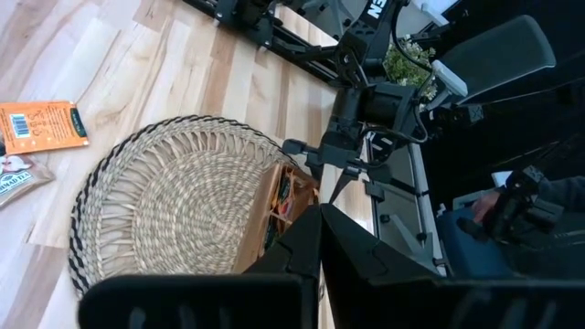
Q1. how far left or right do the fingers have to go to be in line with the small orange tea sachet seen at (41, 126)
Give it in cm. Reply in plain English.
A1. Something like 31 cm to the left.

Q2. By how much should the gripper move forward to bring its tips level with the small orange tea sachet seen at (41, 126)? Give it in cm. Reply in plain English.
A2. The small orange tea sachet seen at (41, 126) is 25 cm ahead.

